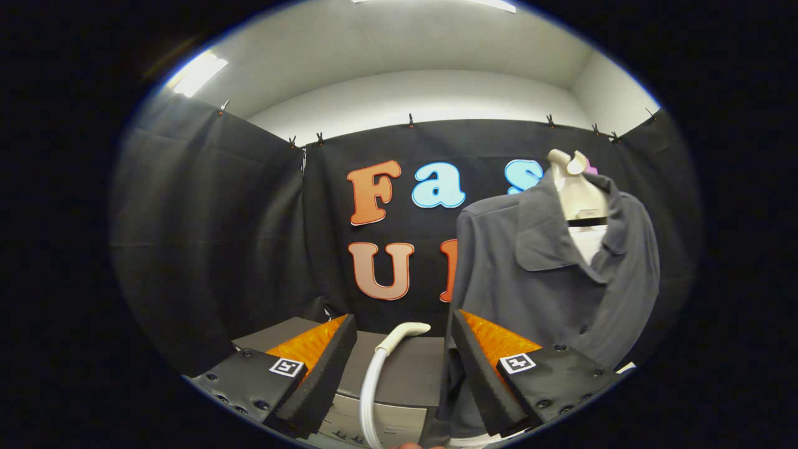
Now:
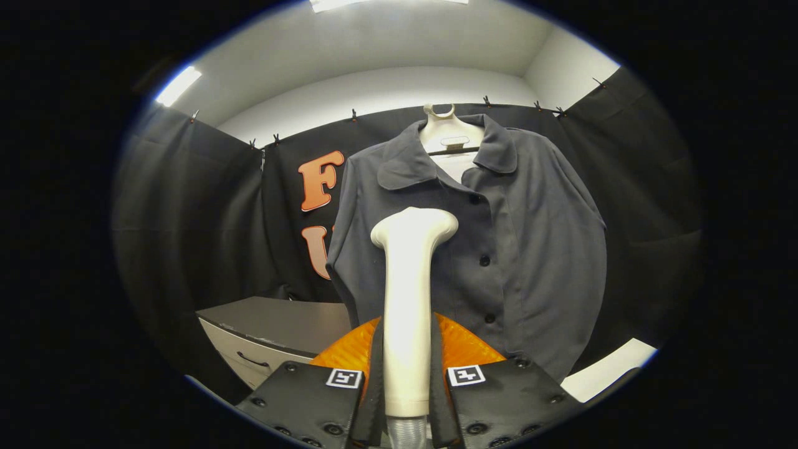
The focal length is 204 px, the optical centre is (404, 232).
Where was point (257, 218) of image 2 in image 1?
[297, 225]
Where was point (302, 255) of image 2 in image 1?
[344, 269]
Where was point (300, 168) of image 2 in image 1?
[350, 175]
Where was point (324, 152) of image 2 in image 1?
[378, 160]
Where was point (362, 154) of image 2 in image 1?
[486, 210]
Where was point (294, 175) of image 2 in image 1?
[342, 182]
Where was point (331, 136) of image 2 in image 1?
[385, 142]
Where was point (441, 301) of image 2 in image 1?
hidden
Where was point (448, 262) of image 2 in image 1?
[560, 334]
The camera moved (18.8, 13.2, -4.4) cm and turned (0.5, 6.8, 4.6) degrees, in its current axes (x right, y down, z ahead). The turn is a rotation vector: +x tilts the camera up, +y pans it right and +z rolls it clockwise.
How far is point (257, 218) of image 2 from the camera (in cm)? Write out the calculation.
Match in image 1: (297, 225)
Lens distortion: too large to triangulate
Depth by eye ≈ 112.5 cm
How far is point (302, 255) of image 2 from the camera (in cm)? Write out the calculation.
Match in image 1: (344, 269)
Lens distortion: too large to triangulate
Depth by eye ≈ 114.8 cm
